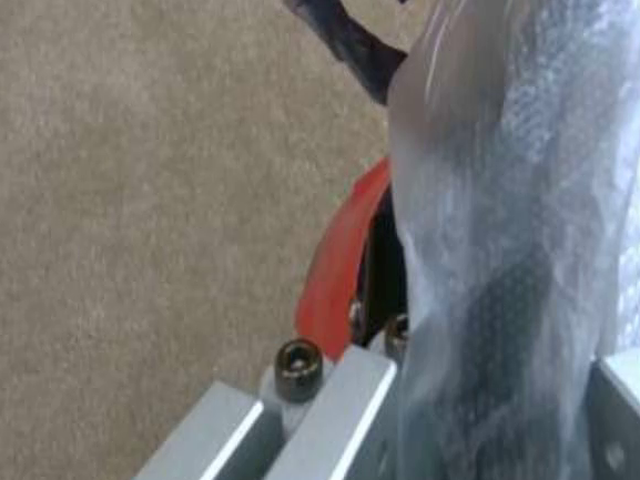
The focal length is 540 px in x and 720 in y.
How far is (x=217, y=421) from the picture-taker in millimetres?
83

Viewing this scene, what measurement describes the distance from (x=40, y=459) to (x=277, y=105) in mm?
316

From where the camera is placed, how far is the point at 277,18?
2.072 feet

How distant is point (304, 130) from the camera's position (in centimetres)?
58.3

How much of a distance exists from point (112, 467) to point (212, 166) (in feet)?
0.70

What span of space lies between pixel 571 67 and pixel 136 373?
0.43 meters

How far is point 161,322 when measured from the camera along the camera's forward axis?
47.4 cm

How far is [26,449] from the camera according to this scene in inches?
16.60

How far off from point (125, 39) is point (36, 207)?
16.1cm

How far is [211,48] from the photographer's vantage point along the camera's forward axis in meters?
0.59

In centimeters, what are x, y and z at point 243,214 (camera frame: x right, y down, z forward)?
(-7.0, -1.9, 52.8)

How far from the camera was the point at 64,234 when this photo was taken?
48.3 cm

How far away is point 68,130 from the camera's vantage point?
1.701 feet

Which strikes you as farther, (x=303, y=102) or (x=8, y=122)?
(x=303, y=102)

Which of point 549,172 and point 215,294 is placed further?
point 215,294

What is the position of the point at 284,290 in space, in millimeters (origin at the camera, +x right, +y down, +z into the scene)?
(-30, 34, 509)

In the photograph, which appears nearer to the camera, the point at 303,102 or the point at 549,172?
the point at 549,172
